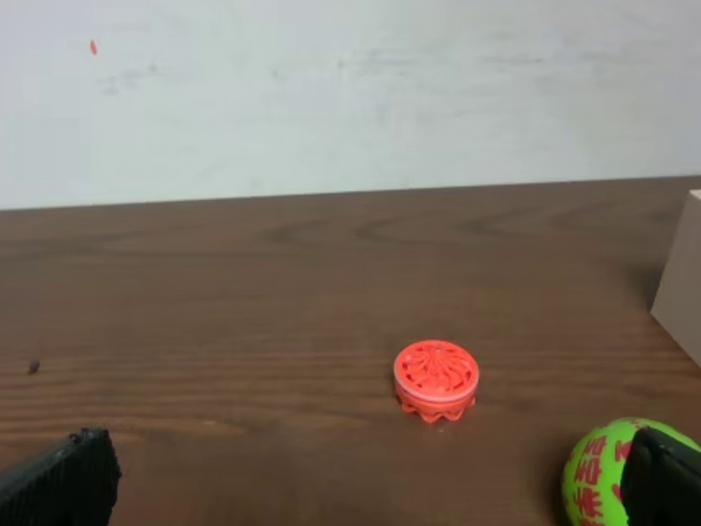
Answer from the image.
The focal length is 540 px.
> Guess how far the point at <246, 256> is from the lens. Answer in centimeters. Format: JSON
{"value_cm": 50.4}
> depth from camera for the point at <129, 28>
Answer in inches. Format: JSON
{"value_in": 20.8}
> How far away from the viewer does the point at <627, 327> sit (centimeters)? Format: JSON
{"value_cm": 39.4}
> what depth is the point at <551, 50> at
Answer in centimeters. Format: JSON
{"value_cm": 55.5}
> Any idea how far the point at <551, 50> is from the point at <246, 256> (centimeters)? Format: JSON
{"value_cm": 37.9}
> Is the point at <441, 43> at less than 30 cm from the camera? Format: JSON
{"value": false}
